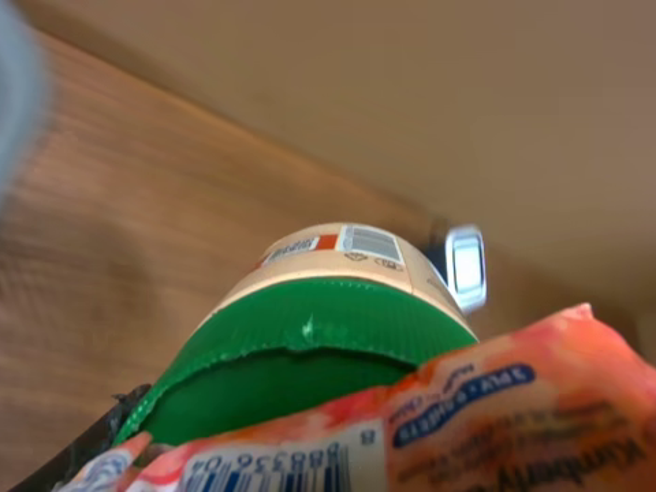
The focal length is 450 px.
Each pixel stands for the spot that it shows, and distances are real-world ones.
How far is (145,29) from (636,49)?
50.1cm

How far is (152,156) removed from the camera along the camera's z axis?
1.728 ft

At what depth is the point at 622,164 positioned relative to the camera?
1.850 ft

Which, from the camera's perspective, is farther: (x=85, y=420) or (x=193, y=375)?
(x=85, y=420)

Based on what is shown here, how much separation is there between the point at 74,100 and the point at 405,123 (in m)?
0.384

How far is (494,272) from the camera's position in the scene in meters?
0.791

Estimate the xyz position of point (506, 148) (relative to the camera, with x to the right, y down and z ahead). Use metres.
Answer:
(0.232, -0.127, 0.568)

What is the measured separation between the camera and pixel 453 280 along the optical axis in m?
0.625

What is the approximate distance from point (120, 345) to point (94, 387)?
0.145 ft

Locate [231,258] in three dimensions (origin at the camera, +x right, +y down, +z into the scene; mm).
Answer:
(-115, 16, 536)

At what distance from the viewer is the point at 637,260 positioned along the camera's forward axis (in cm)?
78.3

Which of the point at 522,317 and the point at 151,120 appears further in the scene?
the point at 522,317

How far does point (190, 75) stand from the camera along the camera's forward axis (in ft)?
1.754

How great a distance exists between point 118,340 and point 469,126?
46.3 cm

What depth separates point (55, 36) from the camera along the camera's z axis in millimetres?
510

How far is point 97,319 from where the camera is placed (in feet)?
1.443
